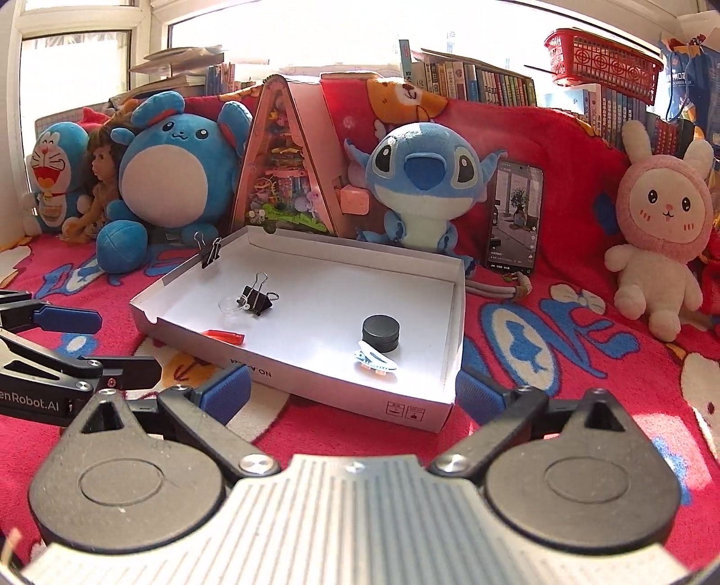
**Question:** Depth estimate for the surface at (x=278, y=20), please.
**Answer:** 60.6 centimetres.

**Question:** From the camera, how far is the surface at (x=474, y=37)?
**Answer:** 52.2 centimetres.

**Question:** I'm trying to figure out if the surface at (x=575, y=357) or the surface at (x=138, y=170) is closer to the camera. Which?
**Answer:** The surface at (x=575, y=357).

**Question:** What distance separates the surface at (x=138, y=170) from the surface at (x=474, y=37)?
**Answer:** 67.4 centimetres.

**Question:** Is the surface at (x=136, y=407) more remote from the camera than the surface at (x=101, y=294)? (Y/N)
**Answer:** N.

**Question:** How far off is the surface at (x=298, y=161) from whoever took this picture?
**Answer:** 41.7 centimetres.

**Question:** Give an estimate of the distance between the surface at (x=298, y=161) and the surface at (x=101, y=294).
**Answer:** 31.3 centimetres.

